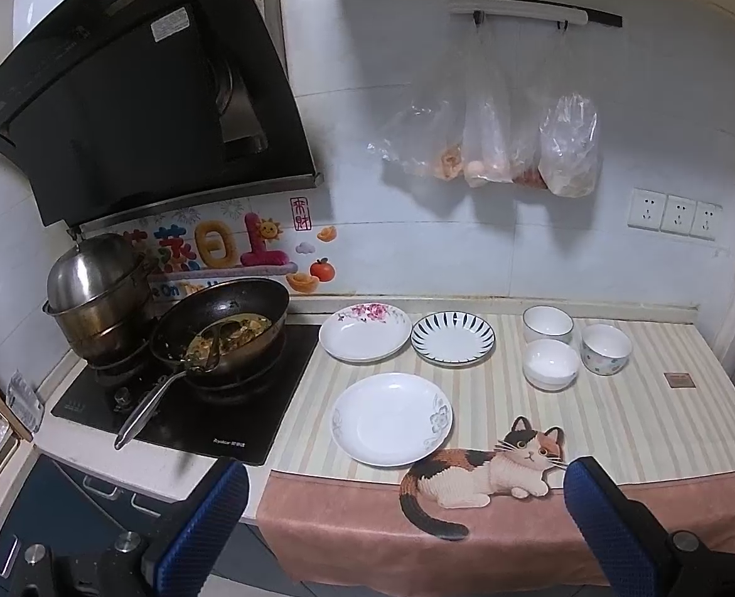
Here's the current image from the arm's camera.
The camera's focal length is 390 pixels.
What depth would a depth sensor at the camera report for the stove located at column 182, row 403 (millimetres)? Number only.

782

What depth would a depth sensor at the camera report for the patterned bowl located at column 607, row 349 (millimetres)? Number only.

784

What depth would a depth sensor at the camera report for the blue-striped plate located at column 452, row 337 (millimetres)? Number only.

913

